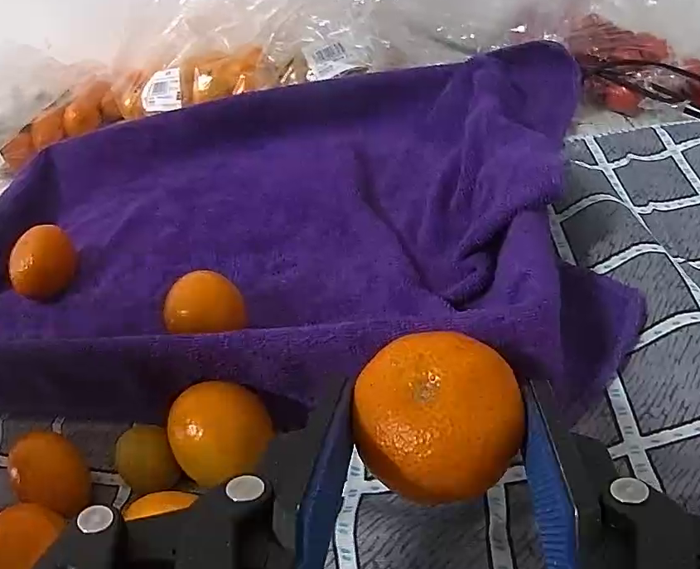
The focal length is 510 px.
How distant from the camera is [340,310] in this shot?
0.195 meters

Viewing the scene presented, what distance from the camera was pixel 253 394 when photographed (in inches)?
6.06

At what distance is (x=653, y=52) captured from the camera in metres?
0.276

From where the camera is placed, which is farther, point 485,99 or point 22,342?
point 485,99

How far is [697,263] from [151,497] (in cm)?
21.7

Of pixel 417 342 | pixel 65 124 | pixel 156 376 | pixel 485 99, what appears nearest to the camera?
pixel 417 342

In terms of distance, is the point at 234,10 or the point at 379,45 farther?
the point at 234,10

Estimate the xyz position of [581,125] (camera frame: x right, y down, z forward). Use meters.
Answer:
(0.132, -0.093, 0.265)

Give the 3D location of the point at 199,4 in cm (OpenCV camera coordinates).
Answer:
(-13.8, -23.3, 37.7)

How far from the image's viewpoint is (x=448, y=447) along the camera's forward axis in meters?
0.097

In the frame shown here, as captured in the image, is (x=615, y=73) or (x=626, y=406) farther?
(x=615, y=73)

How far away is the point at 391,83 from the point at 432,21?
0.196ft

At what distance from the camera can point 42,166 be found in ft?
1.078

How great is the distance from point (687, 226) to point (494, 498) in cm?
15.0

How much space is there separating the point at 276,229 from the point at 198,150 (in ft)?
0.396

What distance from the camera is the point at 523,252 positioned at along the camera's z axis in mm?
156

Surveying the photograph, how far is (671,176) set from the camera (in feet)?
0.692

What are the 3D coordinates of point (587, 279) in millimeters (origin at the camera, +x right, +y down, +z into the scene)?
(88, -1, 176)

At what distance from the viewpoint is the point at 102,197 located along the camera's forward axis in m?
0.323

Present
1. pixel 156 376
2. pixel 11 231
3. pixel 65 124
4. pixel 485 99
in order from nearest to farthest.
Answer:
pixel 156 376
pixel 485 99
pixel 11 231
pixel 65 124

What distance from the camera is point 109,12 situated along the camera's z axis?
451 mm

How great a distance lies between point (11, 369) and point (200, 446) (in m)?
0.102

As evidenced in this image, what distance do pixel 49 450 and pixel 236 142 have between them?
22.7 centimetres
